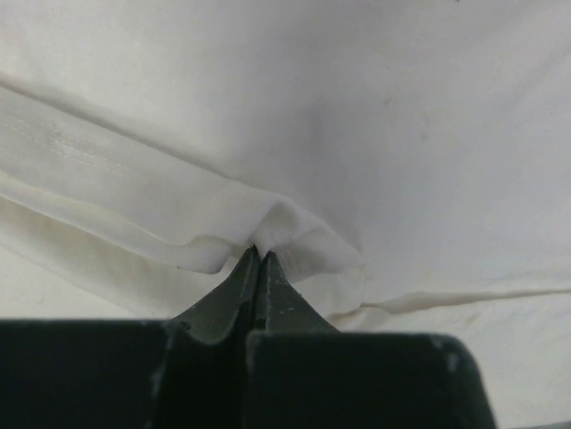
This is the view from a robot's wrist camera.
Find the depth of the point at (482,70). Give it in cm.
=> 15.8cm
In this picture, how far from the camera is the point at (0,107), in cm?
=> 12.1cm
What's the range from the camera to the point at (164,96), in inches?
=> 5.2in
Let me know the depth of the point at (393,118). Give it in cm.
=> 15.7cm
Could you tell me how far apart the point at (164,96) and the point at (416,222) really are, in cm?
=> 12.6cm
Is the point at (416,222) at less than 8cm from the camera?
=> no
